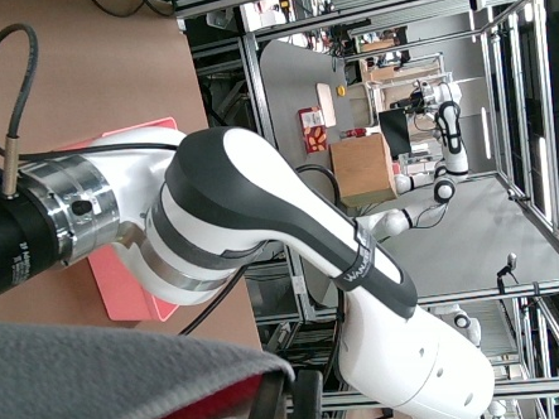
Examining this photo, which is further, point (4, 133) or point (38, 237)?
point (4, 133)

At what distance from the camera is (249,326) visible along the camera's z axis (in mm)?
1468

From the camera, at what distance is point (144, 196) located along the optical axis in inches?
17.31

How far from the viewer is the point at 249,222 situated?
379mm

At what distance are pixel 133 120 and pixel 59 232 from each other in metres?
0.707

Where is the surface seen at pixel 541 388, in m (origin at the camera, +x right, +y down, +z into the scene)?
(0.670, 0.457, 1.183)

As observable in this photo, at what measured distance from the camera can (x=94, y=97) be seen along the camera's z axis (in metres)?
0.935

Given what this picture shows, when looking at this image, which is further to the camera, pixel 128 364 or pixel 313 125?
pixel 313 125

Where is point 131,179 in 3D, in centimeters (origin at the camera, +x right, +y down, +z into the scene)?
(-12.6, -2.5, 43.4)

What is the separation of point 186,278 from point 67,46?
63.8 centimetres

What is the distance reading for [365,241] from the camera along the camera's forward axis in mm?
429

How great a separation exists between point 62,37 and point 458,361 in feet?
2.686

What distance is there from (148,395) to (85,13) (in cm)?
95.9

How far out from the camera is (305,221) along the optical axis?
396mm

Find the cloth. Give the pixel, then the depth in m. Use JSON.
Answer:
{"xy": [56, 386], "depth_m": 0.156}

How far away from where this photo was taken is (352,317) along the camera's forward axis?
452mm

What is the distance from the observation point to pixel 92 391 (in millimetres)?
155

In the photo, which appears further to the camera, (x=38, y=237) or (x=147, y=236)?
(x=147, y=236)
